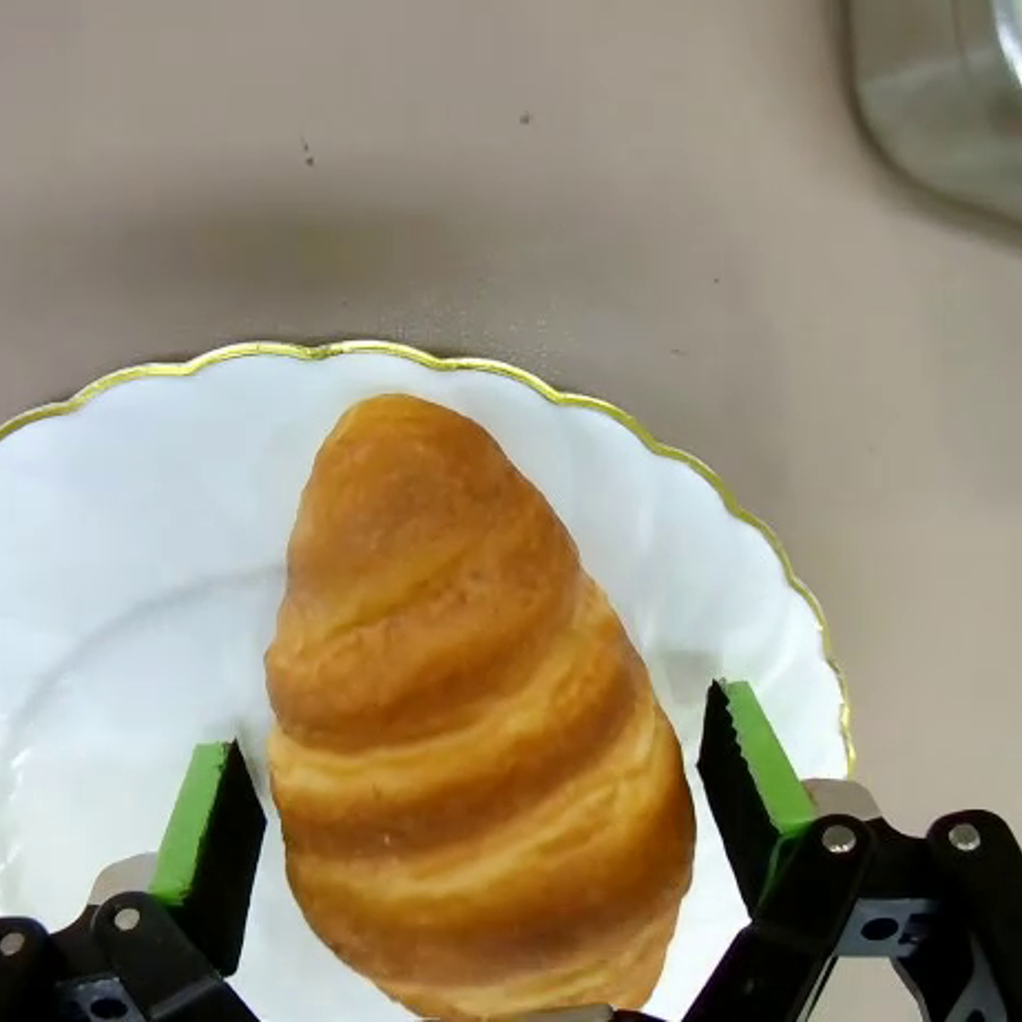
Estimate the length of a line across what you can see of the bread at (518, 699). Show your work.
Real size ~ 5.9 cm
Edge pixels: (272, 725), (651, 685)
Size in pixels = sqrt((651 - 272)**2 + (725 - 685)**2) = 381 px
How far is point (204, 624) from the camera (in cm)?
13.2
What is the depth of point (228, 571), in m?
0.130
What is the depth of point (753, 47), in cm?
12.4
